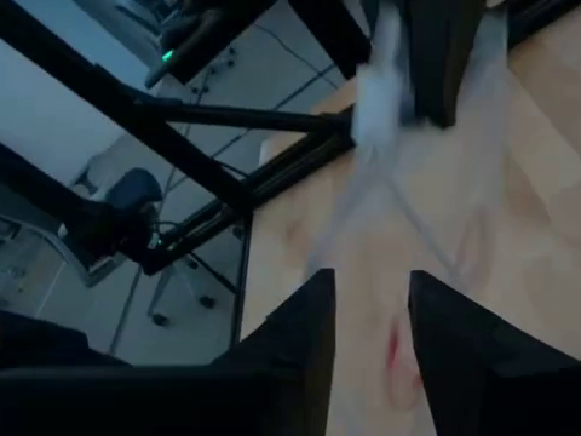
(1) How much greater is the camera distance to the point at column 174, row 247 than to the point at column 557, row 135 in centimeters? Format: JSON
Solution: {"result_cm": 41.1}
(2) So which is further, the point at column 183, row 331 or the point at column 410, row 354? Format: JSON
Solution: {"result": "point at column 183, row 331"}
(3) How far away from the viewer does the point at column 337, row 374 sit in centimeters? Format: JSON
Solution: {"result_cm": 37.3}
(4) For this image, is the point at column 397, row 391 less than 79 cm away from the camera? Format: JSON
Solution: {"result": true}
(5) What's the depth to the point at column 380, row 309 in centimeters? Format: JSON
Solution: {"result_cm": 37.9}
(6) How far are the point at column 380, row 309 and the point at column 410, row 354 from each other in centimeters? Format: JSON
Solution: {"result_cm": 5.8}
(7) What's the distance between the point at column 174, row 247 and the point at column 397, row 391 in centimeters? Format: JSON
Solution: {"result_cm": 53.6}
